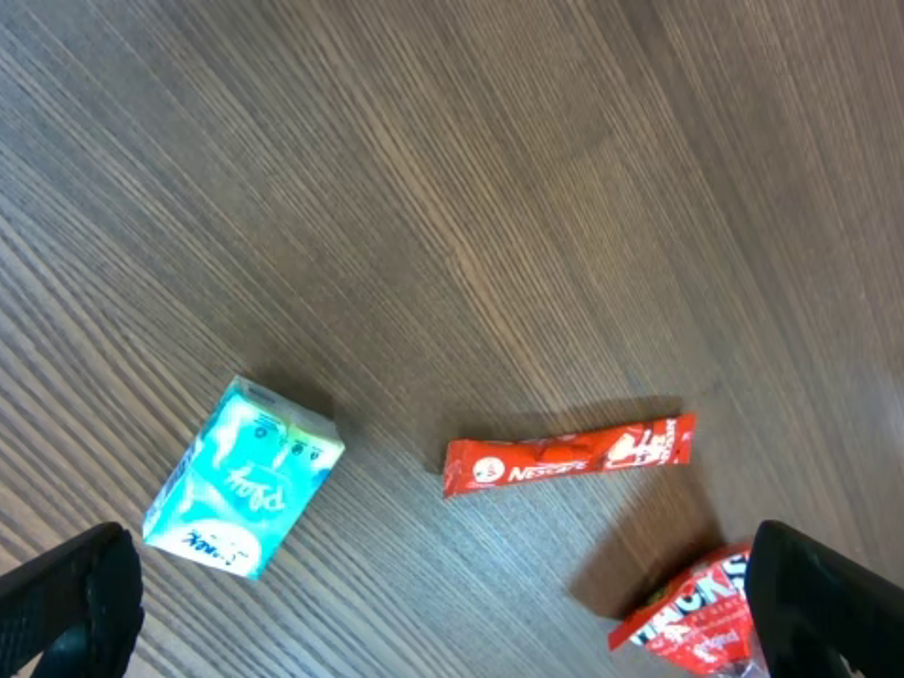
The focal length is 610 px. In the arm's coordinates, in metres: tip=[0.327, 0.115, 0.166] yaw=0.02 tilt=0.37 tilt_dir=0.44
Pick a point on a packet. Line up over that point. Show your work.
Packet: at (486, 464)
Going straight down, the gripper lands at: (297, 297)
Gap right in the picture ~ 0.084 m
Gap up in the picture ~ -0.087 m
Picture right, in the arm's axes = (cos(yaw), sin(yaw)) = (cos(0.02), sin(0.02)) = (1.000, 0.020)
Picture up, in the arm's axes = (-sin(yaw), cos(yaw)) = (-0.020, 1.000)
Move = gap right * picture right + gap up * picture up = 0.084 * (1.000, 0.020) + (-0.087) * (-0.020, 1.000) = (0.086, -0.085) m
Goal = tip + move = (0.327, 0.115) + (0.086, -0.085) = (0.413, 0.030) m
Distance to move = sqrt(0.086**2 + (-0.085)**2) = 0.121 m
Lined up already (within 0.02 m)? 0.121 >= 0.02, so no
